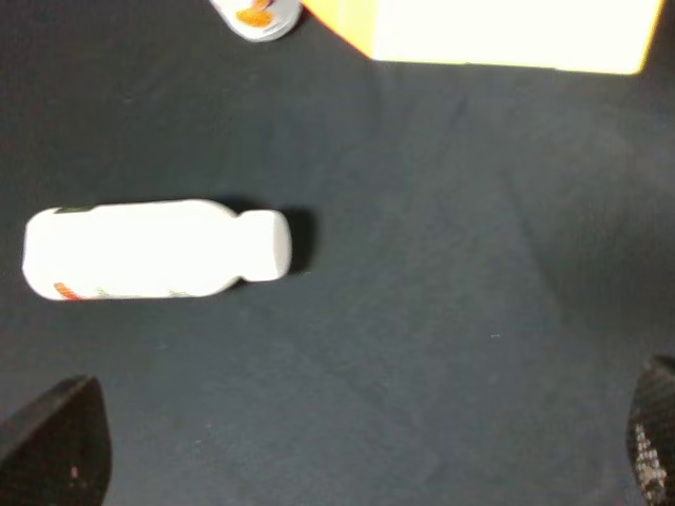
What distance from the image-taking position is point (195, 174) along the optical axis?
0.426 metres

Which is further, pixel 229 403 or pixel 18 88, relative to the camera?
pixel 18 88

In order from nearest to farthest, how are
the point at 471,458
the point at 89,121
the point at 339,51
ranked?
the point at 471,458 < the point at 339,51 < the point at 89,121

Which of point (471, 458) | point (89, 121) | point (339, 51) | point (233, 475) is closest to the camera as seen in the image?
point (471, 458)

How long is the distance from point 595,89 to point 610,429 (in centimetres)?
19.1

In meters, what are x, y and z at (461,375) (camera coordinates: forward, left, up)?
(0.363, -0.070, -0.071)

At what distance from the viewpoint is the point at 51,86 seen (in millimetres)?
468

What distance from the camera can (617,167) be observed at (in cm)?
36.4

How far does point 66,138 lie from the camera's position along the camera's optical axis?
455mm

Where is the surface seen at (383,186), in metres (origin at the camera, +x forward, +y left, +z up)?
(0.395, -0.029, 0.040)

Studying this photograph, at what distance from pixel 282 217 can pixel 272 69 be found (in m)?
0.104

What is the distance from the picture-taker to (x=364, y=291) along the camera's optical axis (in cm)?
38.5

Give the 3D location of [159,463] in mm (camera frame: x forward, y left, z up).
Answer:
(394, 108, -130)

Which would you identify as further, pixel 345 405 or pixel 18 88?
pixel 18 88

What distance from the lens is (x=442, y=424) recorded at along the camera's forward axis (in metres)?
0.360

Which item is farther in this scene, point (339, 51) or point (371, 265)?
point (339, 51)

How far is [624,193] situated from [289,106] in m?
0.210

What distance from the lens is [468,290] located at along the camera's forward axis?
14.59 inches

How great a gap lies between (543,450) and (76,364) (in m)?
0.290

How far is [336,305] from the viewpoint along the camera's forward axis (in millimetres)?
387

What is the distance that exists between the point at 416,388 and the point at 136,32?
1.028 ft

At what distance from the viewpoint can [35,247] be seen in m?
0.384

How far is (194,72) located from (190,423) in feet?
0.764
